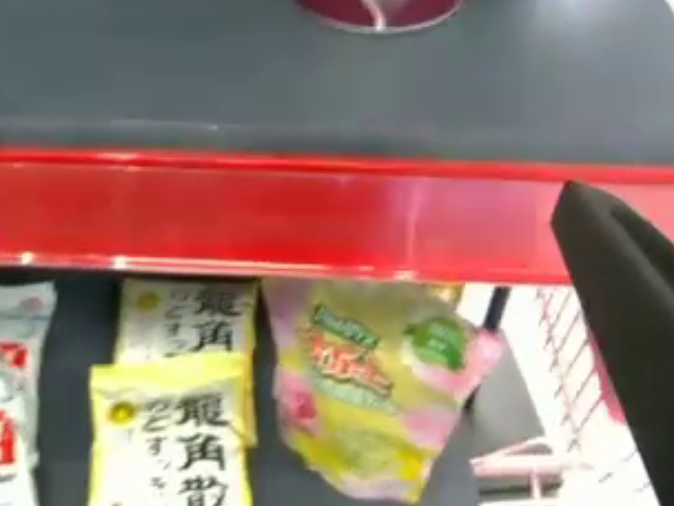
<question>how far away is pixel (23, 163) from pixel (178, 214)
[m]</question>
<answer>0.053</answer>
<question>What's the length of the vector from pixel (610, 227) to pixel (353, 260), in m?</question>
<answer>0.139</answer>
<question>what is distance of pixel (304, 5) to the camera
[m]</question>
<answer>0.281</answer>
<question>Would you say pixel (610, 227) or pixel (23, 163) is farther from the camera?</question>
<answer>pixel (23, 163)</answer>
